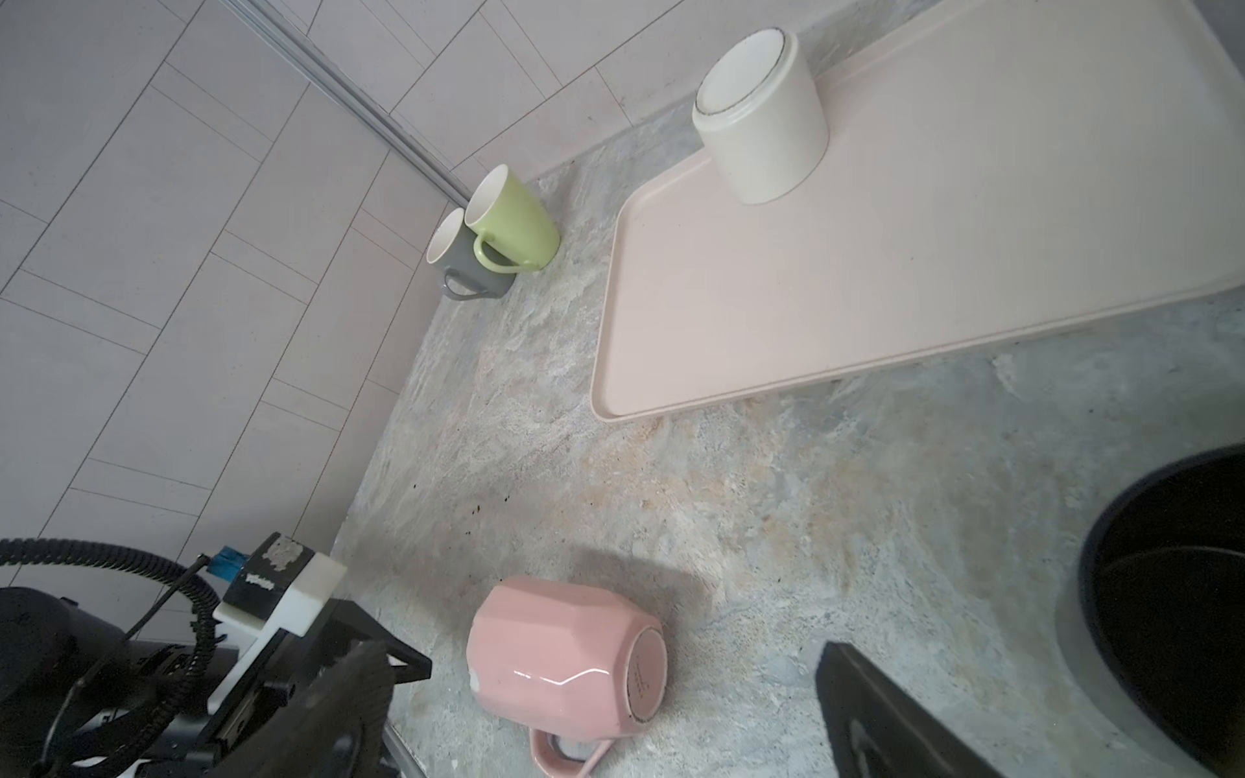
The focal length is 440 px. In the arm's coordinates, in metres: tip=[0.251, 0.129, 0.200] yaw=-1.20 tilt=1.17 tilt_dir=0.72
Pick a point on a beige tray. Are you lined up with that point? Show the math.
Beige tray: pixel (1022, 196)
Spot straight below the gripper: (842, 698)
Offset right in the image ≈ 0.164 m
Offset up in the image ≈ 0.231 m
Image right, in the arm's axes = (cos(yaw), sin(yaw)) = (cos(-1.20), sin(-1.20)) = (0.362, -0.932)
Image up, in the arm's axes = (-sin(yaw), cos(yaw)) = (0.932, 0.362)
Move = offset right * image right + offset up * image up = 0.164 * (0.362, -0.932) + 0.231 * (0.932, 0.362) = (0.275, -0.069) m
Goal = tip + move = (0.251, 0.129) + (0.275, -0.069) = (0.526, 0.060) m
Distance to move = sqrt(0.275^2 + (-0.069)^2) = 0.284 m
Lined up (within 0.02 m)? 0.284 >= 0.02, so no
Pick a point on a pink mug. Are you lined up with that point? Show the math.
Pink mug: pixel (564, 649)
Spot straight below the gripper: (842, 698)
Offset right in the image ≈ -0.131 m
Offset up in the image ≈ 0.022 m
Image right, in the arm's axes = (cos(yaw), sin(yaw)) = (cos(-1.20), sin(-1.20)) = (0.362, -0.932)
Image up, in the arm's axes = (-sin(yaw), cos(yaw)) = (0.932, 0.362)
Move = offset right * image right + offset up * image up = -0.131 * (0.362, -0.932) + 0.022 * (0.932, 0.362) = (-0.027, 0.130) m
Goal = tip + move = (0.251, 0.129) + (-0.027, 0.130) = (0.224, 0.259) m
Distance to move = sqrt((-0.027)^2 + 0.130^2) = 0.133 m
Lined up (within 0.02 m)? 0.133 >= 0.02, so no
